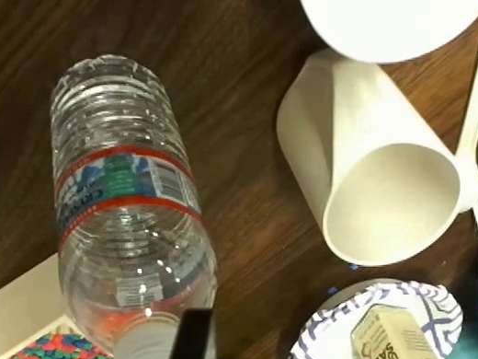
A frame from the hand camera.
Is the list [the paper cup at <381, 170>, the bottle at <135, 246>] already sorted by image x from smallest to largest, with x growing rightward?
No
If the camera may only move in a straight line, which of the bottle at <135, 246> or the paper cup is the longer trip to bump?
The paper cup
Ignoring the half of the frame that the paper cup is in, which half remains to look at, right or left?
Left
Compared with the bottle at <135, 246>, does the paper cup have more room between it and the photo's top edge?
No
Imagine arms parked at each side of the frame. Which arm, left or right, would need to stretch more to reach the bottle at <135, 246>?
Right
